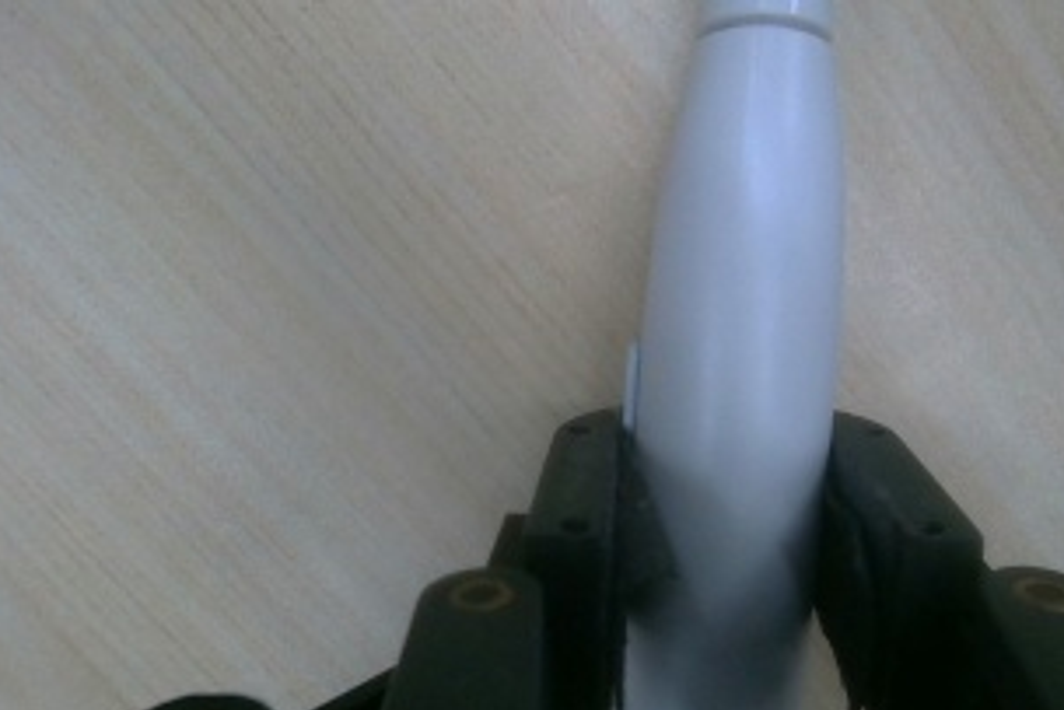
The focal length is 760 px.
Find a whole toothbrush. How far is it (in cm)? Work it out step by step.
Position in the image: (736, 344)
Opposite edges: (626, 411), (829, 428)
Size in the image = √((829 - 626)² + (428 - 411)²) = 204 px
Real size ≈ 2.4 cm
Distance = focal length · real size / size in the image = 760 · 2.4 / 204 = 8.9 cm
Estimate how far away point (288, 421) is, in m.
0.11
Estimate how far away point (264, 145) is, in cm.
10.5
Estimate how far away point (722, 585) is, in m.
0.09
